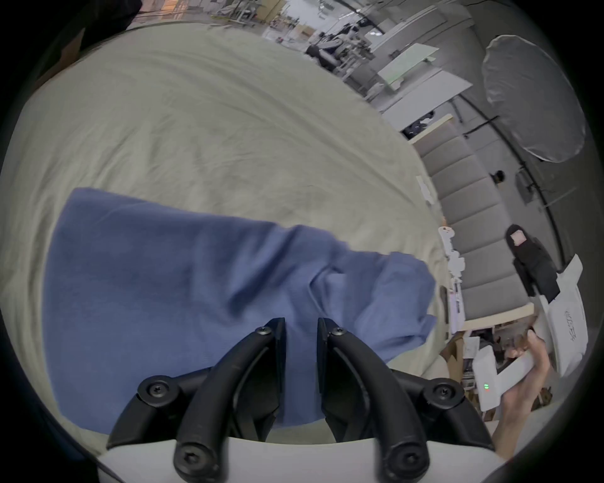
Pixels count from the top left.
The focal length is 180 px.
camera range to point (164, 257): 0.096 m
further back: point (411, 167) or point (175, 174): point (411, 167)
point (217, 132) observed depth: 0.150 m
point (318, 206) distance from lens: 0.199 m
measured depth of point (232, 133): 0.160 m
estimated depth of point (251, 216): 0.146 m
